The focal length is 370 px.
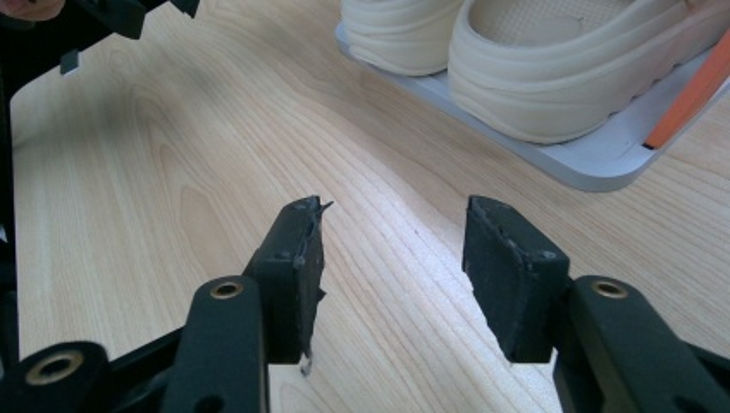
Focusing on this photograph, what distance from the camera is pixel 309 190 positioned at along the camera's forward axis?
23.0 cm

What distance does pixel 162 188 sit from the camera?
0.266m

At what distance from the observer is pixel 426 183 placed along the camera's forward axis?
211 millimetres

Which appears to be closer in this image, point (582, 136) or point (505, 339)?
point (505, 339)

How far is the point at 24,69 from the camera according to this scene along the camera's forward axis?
1.436 ft

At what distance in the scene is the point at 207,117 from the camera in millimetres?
299

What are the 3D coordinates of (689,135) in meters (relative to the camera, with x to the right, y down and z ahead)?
(0.163, -0.036, 0.186)

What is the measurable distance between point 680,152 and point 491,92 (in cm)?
10.4

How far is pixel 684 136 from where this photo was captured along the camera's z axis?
0.186 meters

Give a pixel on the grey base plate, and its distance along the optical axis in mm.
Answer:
(593,164), 177 mm

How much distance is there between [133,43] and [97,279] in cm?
30.2

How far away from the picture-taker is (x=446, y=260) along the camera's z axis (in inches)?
7.19

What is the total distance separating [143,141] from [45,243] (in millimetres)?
101

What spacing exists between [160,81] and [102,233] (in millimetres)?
166

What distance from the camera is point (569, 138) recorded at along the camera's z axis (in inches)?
6.77

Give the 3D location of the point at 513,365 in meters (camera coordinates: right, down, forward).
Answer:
(0.061, 0.064, 0.150)

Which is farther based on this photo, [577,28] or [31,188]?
[31,188]

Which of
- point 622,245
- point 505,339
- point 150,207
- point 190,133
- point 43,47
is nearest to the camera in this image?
point 505,339
